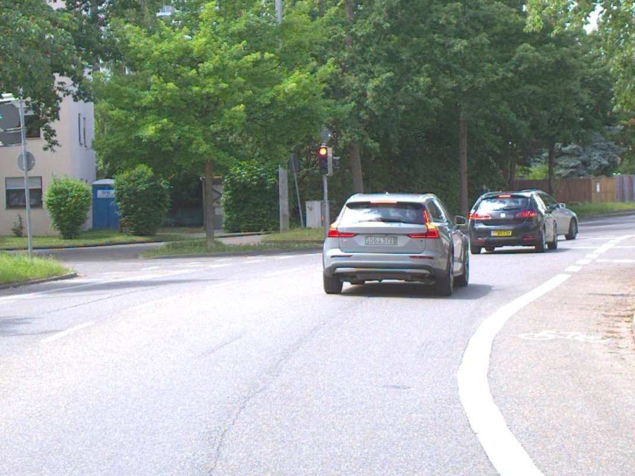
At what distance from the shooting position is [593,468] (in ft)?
38.8

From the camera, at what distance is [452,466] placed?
11.7m

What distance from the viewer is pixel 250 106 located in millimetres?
60265

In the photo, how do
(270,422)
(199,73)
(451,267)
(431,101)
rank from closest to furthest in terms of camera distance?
(270,422)
(451,267)
(199,73)
(431,101)

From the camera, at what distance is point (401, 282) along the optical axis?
2885 centimetres

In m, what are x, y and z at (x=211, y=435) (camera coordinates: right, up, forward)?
(-0.67, -1.23, 12.66)

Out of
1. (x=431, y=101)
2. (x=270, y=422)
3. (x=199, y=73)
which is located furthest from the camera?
(x=431, y=101)

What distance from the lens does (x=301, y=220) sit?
72.5 meters

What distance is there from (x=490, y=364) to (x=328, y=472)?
7429 millimetres

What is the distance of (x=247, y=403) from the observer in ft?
48.7

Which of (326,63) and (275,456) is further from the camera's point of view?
(326,63)

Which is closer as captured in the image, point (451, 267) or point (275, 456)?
point (275, 456)

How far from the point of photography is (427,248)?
1116 inches

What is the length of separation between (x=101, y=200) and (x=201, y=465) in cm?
6459

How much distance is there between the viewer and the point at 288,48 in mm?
61354

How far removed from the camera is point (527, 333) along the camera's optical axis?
22.7 meters

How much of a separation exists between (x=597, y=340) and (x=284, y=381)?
6.21 metres

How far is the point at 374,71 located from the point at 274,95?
37.8 feet

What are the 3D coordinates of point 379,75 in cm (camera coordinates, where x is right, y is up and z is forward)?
(213, 556, 6959)

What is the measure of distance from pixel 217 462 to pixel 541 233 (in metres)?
35.5

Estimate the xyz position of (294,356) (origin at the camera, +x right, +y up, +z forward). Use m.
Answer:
(-0.22, -1.11, 18.87)

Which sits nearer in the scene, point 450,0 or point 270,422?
point 270,422

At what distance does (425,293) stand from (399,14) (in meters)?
41.3
